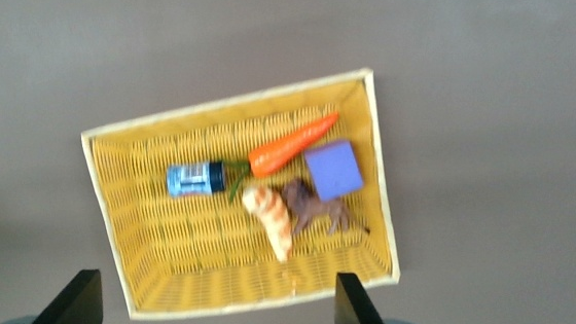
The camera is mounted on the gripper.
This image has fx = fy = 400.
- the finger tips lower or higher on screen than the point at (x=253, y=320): higher
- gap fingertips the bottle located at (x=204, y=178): 38.3 centimetres
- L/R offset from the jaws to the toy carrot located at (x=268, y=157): right by 4.1 centimetres
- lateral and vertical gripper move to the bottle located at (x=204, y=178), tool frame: left by 4.7 centimetres, down by 4.2 centimetres
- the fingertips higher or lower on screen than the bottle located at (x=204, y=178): lower
